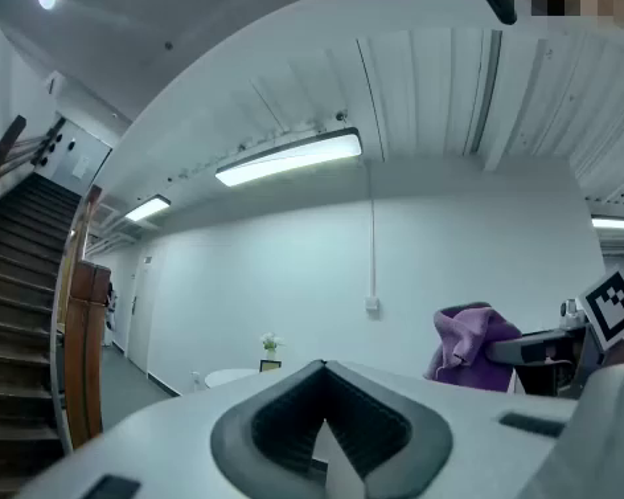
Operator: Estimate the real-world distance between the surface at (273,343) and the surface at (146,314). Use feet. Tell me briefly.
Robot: roughly 8.9 feet
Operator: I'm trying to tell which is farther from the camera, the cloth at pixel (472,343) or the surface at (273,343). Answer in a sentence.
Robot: The more distant is the surface at (273,343).
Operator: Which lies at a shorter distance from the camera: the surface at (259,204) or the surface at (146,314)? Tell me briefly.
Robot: The surface at (259,204), I think.
